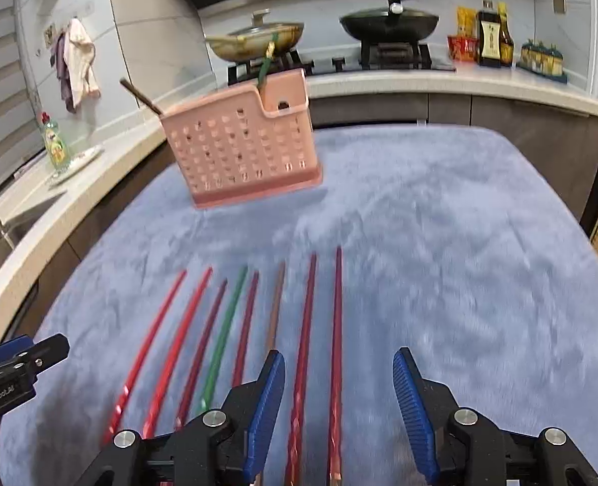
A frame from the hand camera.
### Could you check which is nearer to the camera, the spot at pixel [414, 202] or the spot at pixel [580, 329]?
the spot at pixel [580, 329]

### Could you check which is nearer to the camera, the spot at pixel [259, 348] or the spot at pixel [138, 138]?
the spot at pixel [259, 348]

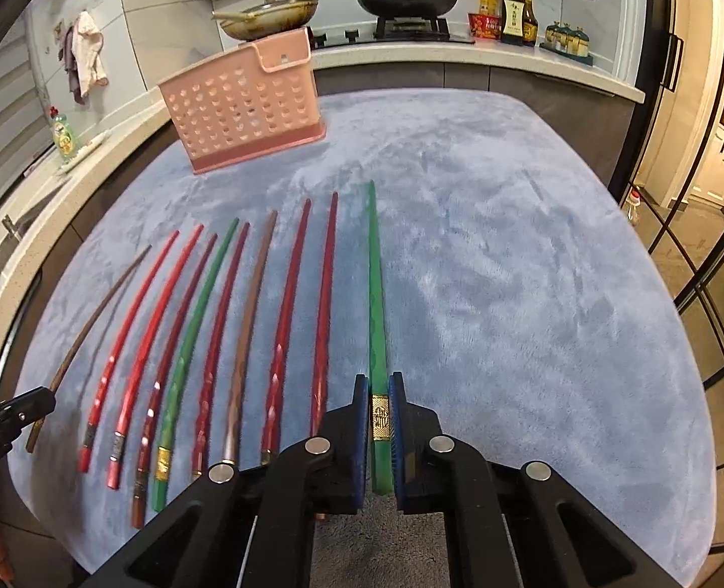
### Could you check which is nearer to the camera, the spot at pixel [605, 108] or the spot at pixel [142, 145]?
the spot at pixel [142, 145]

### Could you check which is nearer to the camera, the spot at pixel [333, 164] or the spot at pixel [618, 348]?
the spot at pixel [618, 348]

